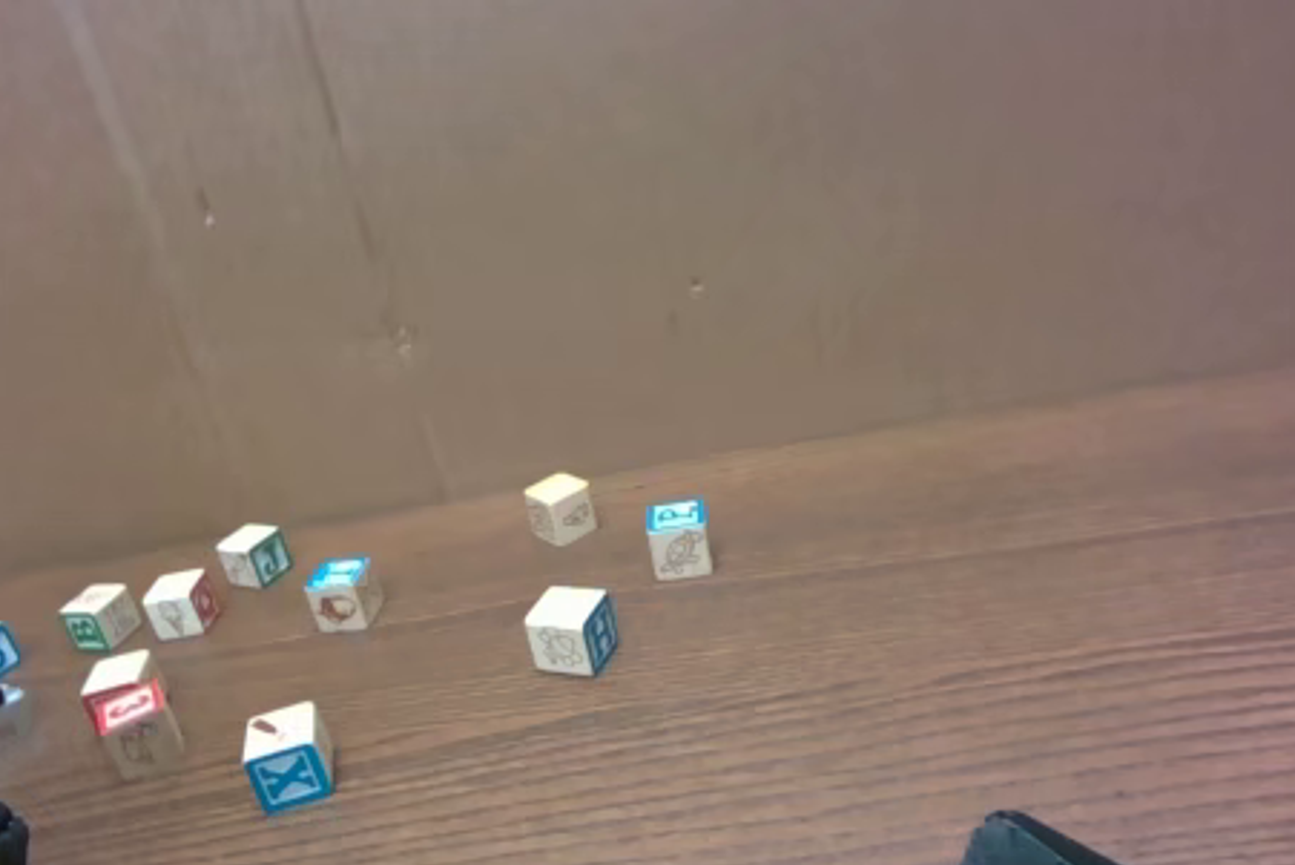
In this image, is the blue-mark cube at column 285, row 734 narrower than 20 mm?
nope

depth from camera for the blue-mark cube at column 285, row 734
398 mm

